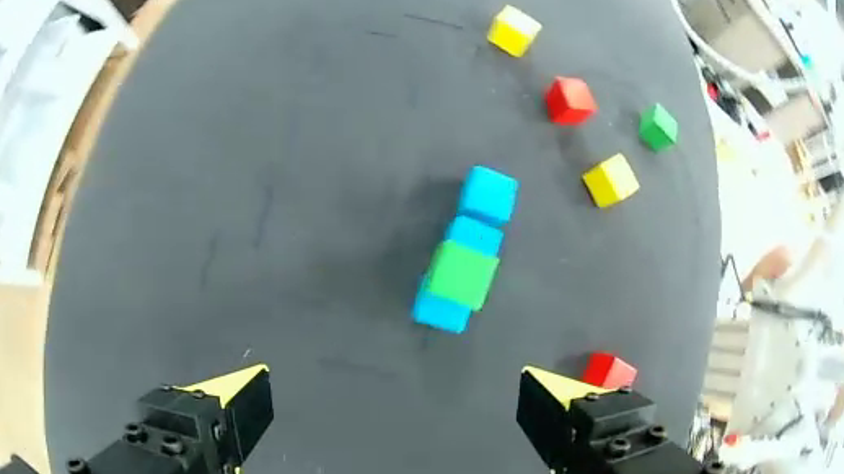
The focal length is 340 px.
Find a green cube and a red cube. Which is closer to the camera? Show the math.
Green cube: at (463, 271), depth ≈ 18.0 cm
Red cube: at (571, 101), depth ≈ 23.3 cm
Comparison: 18.0 < 23.3
Closer to the camera: green cube
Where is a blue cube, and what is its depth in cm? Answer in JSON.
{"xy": [487, 194], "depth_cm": 21.6}
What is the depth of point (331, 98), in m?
0.251
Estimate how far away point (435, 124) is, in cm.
25.3
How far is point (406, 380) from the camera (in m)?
0.225
